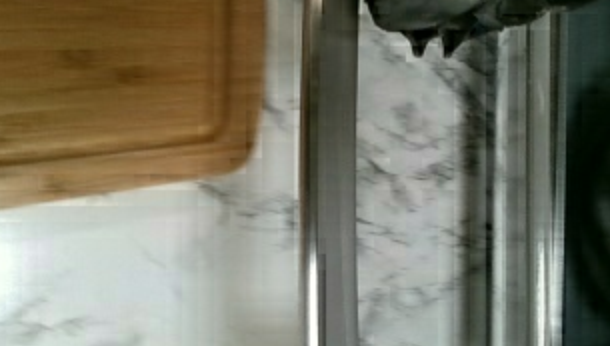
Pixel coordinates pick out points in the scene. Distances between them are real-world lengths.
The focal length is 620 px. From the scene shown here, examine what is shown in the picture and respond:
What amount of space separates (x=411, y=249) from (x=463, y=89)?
0.317 feet

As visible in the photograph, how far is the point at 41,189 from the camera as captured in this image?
221 mm

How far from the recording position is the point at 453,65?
1.130ft

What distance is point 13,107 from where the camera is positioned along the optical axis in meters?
0.217

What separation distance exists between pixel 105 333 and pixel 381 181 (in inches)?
5.82

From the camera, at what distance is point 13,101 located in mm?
217

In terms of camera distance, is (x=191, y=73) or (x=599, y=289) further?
(x=599, y=289)

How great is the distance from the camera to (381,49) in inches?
12.61

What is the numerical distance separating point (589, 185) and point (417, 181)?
8.6 centimetres

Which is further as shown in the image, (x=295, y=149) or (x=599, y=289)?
(x=599, y=289)

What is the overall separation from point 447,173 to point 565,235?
0.226 feet

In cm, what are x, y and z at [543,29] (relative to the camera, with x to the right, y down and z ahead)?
(12.2, -7.4, 31.1)

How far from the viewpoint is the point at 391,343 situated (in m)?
0.316

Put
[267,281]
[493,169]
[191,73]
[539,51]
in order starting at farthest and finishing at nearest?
1. [493,169]
2. [539,51]
3. [267,281]
4. [191,73]

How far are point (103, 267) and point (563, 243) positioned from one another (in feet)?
0.711

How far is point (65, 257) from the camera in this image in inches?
9.53

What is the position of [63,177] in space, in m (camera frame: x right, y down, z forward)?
(-0.086, 0.001, 0.224)

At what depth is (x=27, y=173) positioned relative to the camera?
8.61 inches

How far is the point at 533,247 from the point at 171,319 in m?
0.176

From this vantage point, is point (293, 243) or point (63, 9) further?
point (293, 243)

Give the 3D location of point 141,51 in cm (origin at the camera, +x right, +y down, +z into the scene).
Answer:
(-6.3, -4.7, 23.8)

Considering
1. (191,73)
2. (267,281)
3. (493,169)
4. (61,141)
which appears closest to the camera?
(61,141)

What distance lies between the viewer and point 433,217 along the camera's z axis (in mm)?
332
